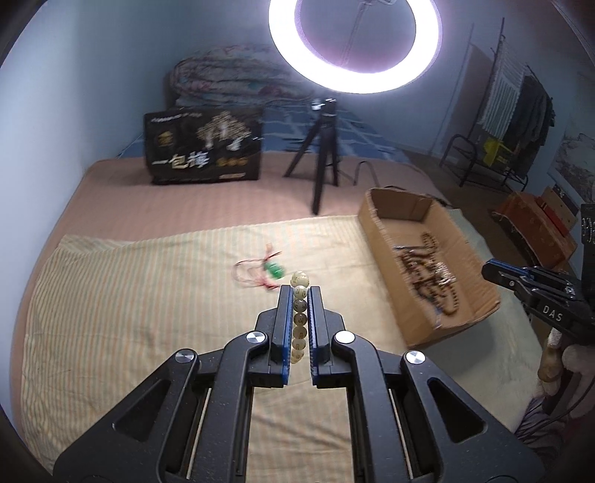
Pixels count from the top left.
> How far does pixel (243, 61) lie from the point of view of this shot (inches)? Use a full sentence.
The range from the camera to pixel (243, 61) is 31.1 in.
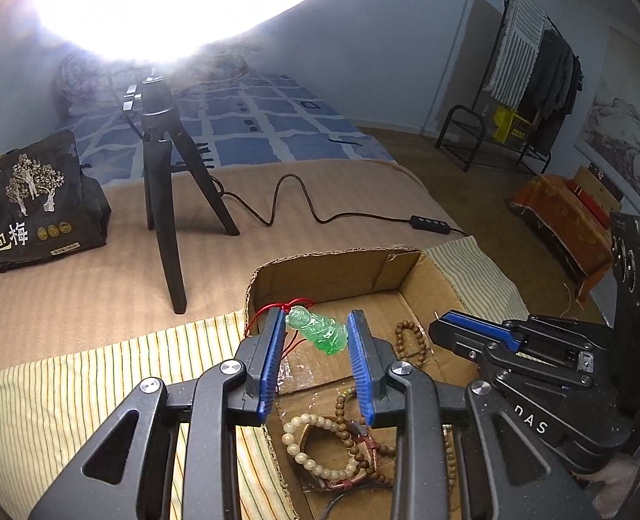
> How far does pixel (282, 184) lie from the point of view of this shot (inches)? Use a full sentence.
The range from the camera to pixel (282, 184) is 15.3 in.
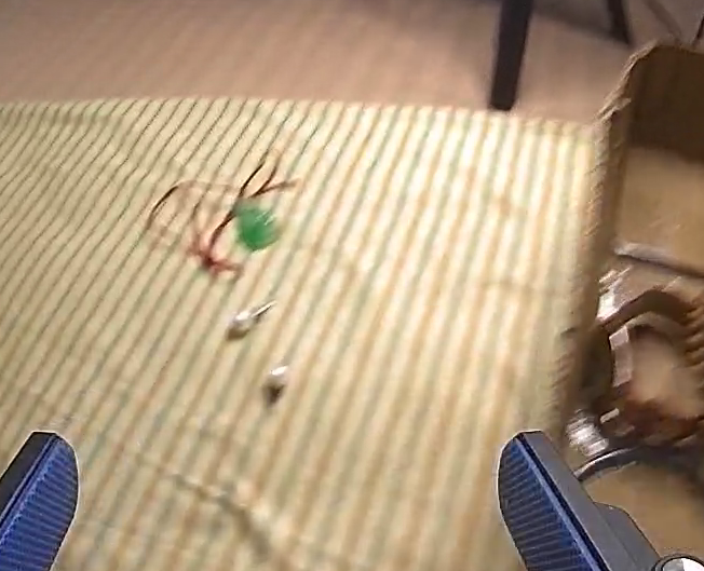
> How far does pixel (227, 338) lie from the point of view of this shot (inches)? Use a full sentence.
The range from the camera to pixel (227, 338) is 10.5 in.
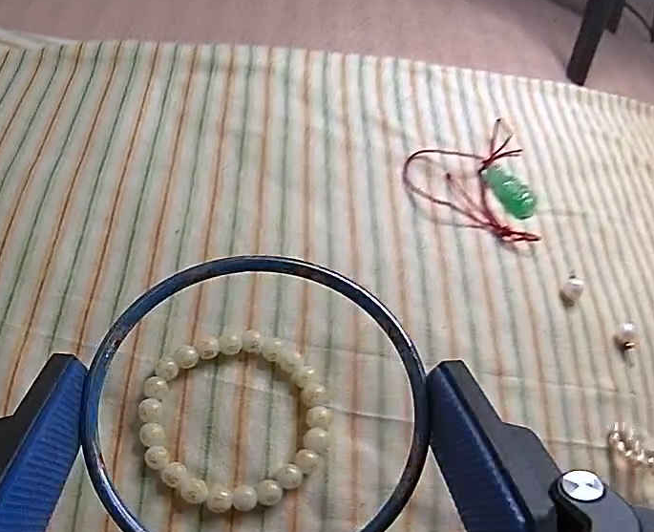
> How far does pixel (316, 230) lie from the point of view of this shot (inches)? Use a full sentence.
The range from the camera to pixel (316, 230) is 9.0 in.
